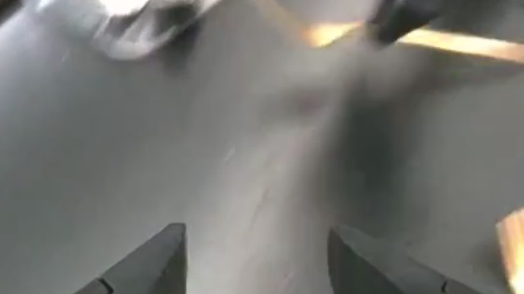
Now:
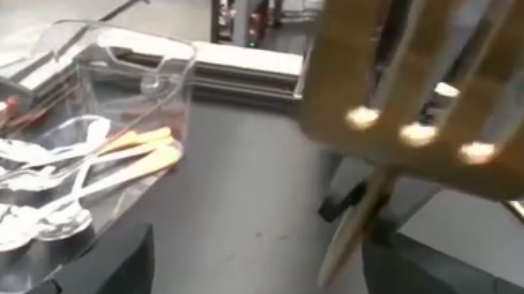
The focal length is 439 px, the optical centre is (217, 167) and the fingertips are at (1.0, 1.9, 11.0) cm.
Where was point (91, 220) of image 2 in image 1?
out of view
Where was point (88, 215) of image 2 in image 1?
out of view
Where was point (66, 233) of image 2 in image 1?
[176, 5]
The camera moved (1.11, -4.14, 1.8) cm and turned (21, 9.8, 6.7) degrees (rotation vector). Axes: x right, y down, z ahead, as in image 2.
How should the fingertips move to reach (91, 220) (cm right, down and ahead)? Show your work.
Match in image 1: out of view, so can't triangulate
Depth ≈ 34.4 cm
Right of the camera = (x - centre x) * depth / focal length = (91 - 217) * 34.4 / 439 = -9.9 cm
Down from the camera = (y - centre y) * depth / focal length = (220 - 167) * 34.4 / 439 = 4.2 cm
Offset = (right, down, depth) - fingertips = (-9.9, 4.2, 34.4) - (1.0, 1.9, 11.0) = (-10.9, 2.3, 23.4) cm
Between the fingers? no
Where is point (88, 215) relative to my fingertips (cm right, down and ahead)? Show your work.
Match in image 1: out of view, so can't triangulate
Depth ≈ 34.5 cm
Right of the camera = (x - centre x) * depth / focal length = (88 - 217) * 34.5 / 439 = -10.1 cm
Down from the camera = (y - centre y) * depth / focal length = (215 - 167) * 34.5 / 439 = 3.8 cm
Offset = (right, down, depth) - fingertips = (-10.1, 3.8, 34.5) - (1.0, 1.9, 11.0) = (-11.1, 1.9, 23.5) cm
Between the fingers? no
